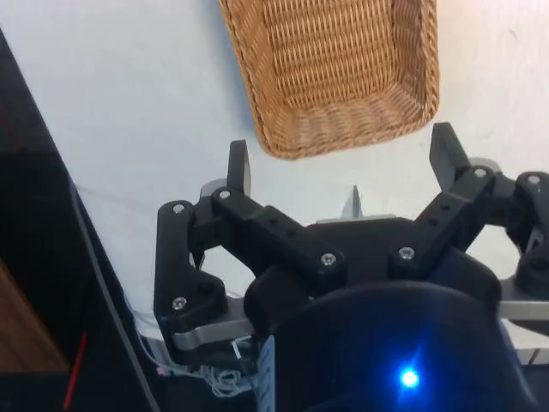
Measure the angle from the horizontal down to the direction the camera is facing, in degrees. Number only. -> 45
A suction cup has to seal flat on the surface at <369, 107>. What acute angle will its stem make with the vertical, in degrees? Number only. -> 68
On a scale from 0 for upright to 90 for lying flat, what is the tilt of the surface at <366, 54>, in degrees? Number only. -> 89
